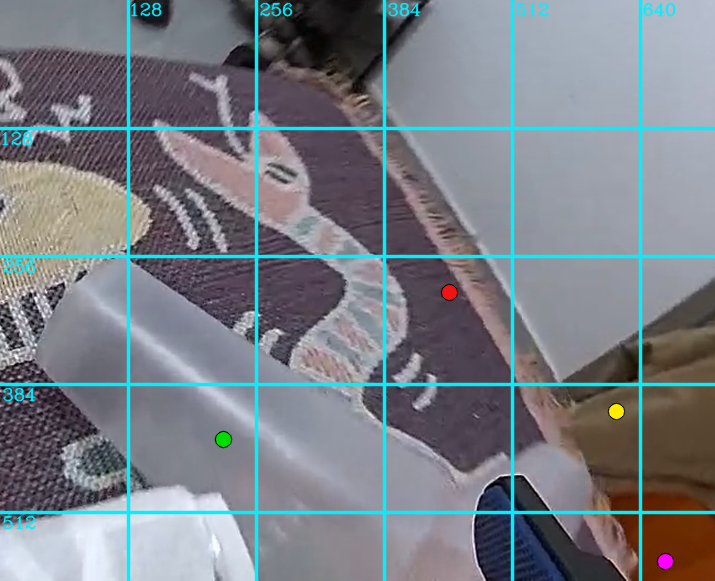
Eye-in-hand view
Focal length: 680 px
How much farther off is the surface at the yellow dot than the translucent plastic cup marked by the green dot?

64.5 cm behind.

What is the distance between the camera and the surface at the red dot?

It's 45.7 cm away.

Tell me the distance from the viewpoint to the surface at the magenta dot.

The camera is 86.8 cm from the surface at the magenta dot.

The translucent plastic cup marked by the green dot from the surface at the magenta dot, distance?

The distance is about 88.3 cm.

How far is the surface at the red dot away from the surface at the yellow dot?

About 53.7 cm apart.

